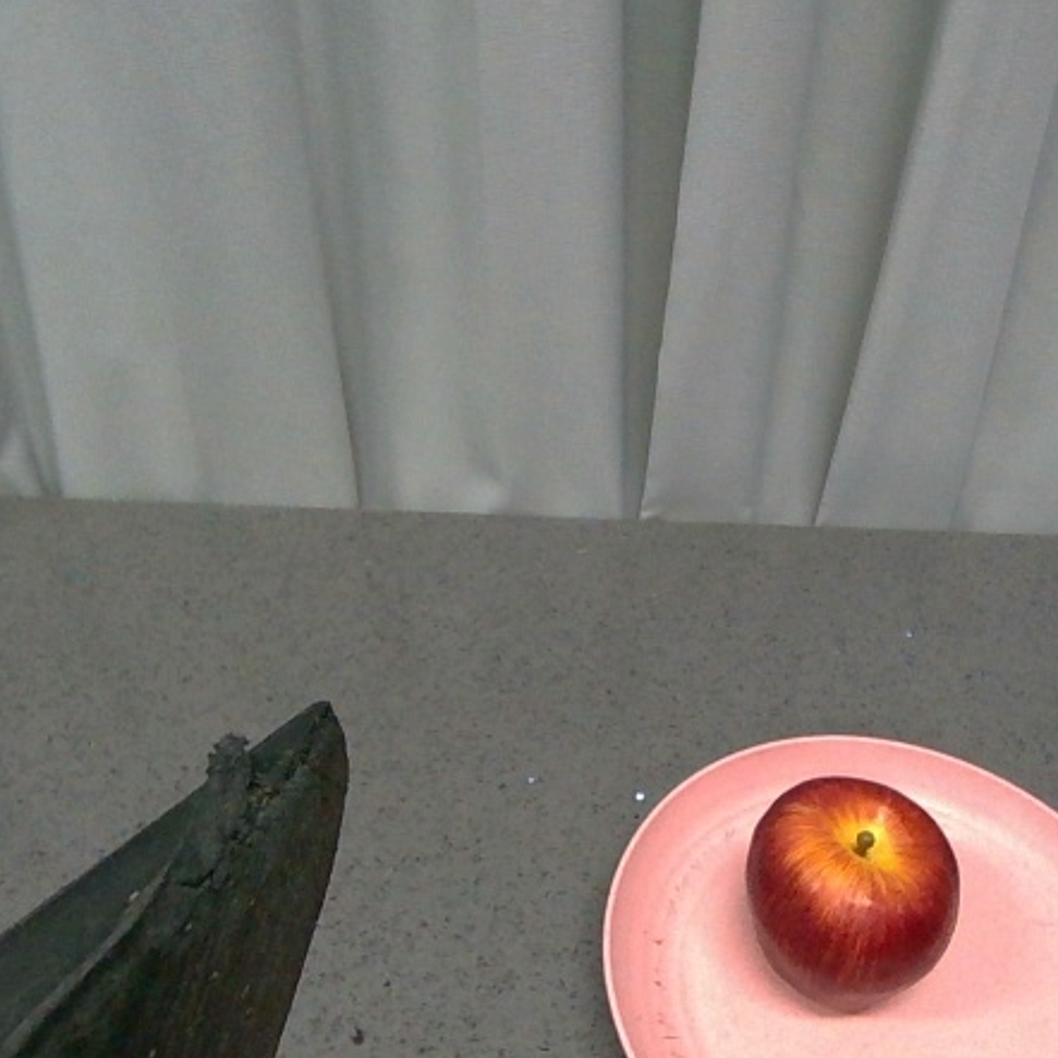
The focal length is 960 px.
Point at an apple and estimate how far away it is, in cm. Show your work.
Location: (853, 886)
Edges: (799, 783), (901, 986)
Apparent span = sqrt((901 - 799)**2 + (986 - 783)**2) = 227 px
Actual span ~ 8.0 cm
Depth = focal length * actual span / apparent span = 960 * 8.0 / 227 = 33.8 cm
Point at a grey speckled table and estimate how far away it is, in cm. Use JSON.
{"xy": [484, 635], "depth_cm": 56.5}
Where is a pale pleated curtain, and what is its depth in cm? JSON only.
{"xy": [484, 216], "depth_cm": 57.0}
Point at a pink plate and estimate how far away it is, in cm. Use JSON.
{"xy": [685, 994], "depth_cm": 36.9}
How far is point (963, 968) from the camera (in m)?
0.386
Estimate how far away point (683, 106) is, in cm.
55.2
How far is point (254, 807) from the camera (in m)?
0.080
